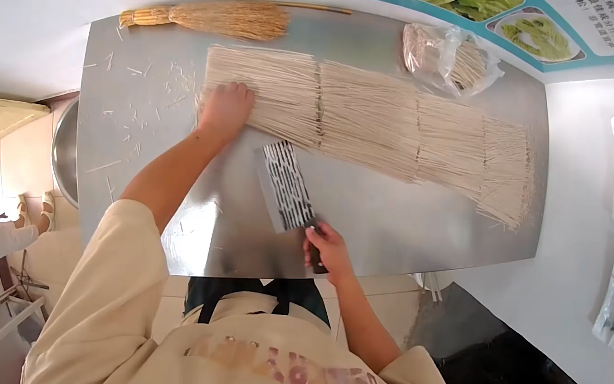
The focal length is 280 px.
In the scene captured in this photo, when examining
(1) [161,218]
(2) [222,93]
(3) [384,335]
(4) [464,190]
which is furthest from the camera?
(4) [464,190]

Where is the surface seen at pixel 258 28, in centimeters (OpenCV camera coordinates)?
(-9.6, -37.5, 55.6)

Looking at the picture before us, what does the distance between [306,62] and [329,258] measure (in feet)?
1.441

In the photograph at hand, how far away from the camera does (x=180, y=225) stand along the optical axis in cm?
61.0

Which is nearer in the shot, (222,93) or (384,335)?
(384,335)

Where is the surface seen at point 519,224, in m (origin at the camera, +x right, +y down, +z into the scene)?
(0.788, 0.098, 0.805)

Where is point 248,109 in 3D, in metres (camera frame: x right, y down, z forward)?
(-0.112, -0.163, 0.526)

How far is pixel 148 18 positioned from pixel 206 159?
0.421 m

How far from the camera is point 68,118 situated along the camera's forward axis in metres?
0.997

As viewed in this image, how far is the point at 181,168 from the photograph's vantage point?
0.380m

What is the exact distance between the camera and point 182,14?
19.95 inches

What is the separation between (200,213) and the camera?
0.620 meters

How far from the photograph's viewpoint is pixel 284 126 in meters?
0.600

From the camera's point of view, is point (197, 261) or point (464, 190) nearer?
point (197, 261)

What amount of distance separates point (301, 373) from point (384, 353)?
228 mm

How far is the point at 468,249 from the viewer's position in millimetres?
1250

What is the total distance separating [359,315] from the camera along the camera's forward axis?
18.73 inches

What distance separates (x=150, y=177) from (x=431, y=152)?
641 millimetres

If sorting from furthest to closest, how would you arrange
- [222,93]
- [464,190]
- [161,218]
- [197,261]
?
[464,190], [197,261], [222,93], [161,218]

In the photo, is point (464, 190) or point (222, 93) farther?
point (464, 190)

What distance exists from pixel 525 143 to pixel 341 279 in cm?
82.6

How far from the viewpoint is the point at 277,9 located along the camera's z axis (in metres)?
0.544

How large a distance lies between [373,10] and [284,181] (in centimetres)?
49.2
